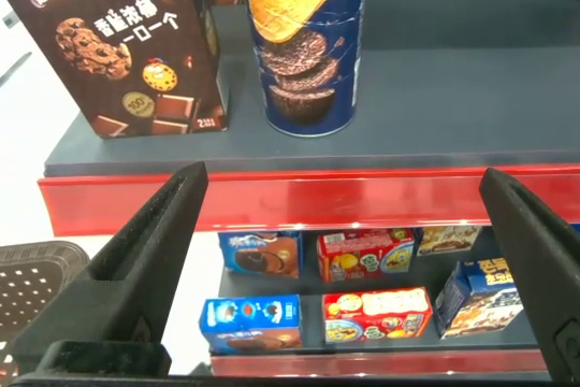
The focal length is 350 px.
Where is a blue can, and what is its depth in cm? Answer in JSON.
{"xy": [305, 30], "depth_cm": 15.6}
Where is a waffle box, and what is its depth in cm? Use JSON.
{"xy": [130, 49], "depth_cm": 16.3}
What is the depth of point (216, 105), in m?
0.19
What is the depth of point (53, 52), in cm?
16.1
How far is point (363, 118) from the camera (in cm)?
21.4
